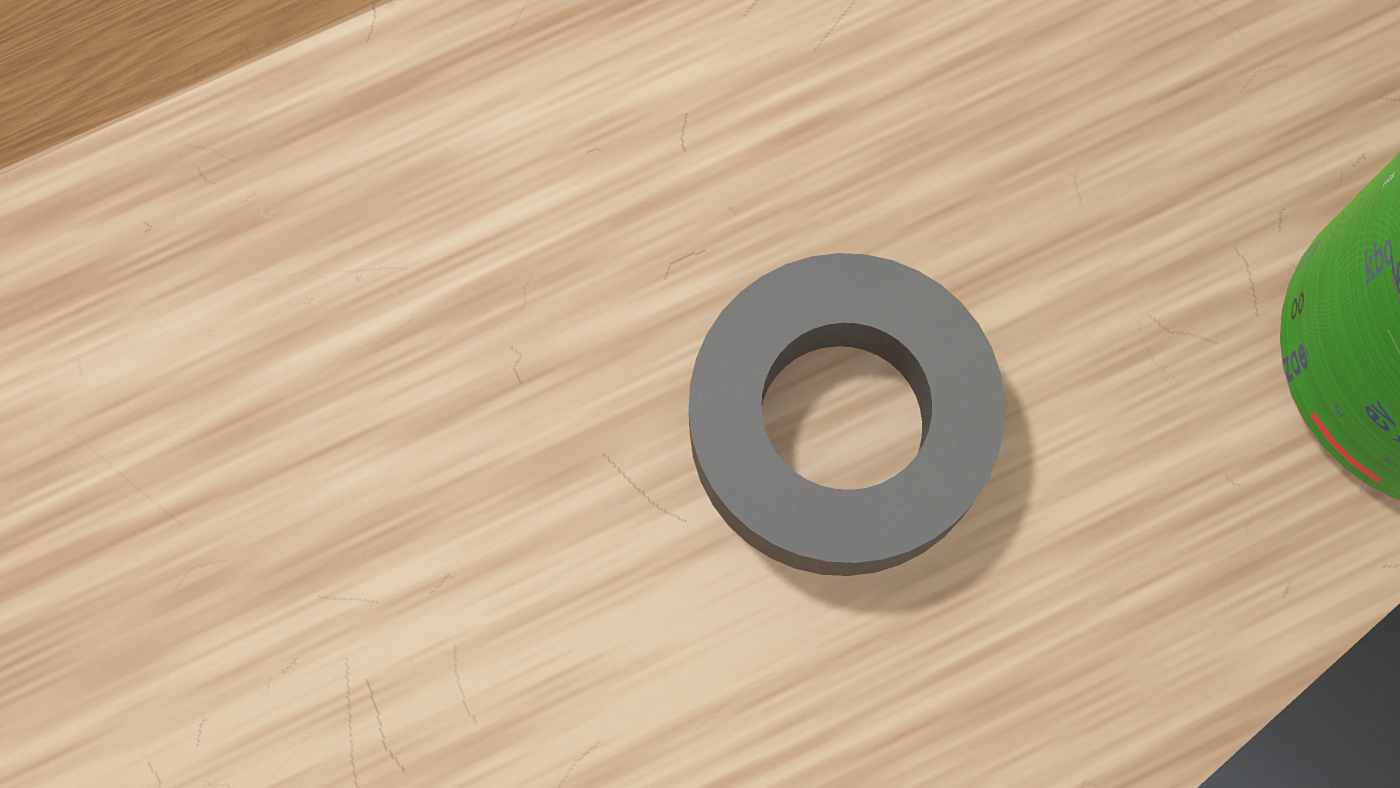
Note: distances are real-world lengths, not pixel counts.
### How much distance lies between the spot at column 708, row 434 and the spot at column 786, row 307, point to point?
~2.9 centimetres

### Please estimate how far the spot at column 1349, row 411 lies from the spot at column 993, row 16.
~11.0 centimetres

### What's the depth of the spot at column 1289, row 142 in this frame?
~41.9 centimetres

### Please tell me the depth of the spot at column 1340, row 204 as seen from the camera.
~41.6 centimetres

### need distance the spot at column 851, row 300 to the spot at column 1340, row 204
~10.5 centimetres

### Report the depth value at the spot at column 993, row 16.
~42.5 centimetres

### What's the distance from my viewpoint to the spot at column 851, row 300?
~39.3 centimetres

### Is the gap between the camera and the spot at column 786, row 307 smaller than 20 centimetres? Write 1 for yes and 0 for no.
0

